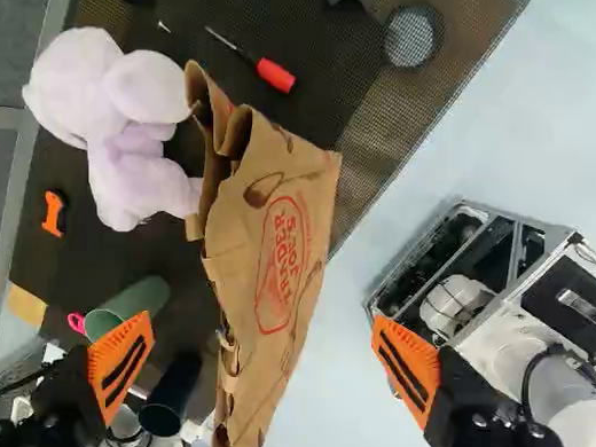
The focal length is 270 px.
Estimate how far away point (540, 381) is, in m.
0.509
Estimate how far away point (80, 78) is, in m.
0.315
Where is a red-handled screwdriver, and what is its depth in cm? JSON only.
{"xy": [271, 72], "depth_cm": 42.8}
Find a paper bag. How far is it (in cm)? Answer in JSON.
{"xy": [266, 208], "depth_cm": 30.8}
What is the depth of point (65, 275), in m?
0.657
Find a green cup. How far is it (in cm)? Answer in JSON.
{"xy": [149, 293], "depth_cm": 55.0}
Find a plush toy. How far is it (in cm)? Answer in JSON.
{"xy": [112, 104], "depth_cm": 33.9}
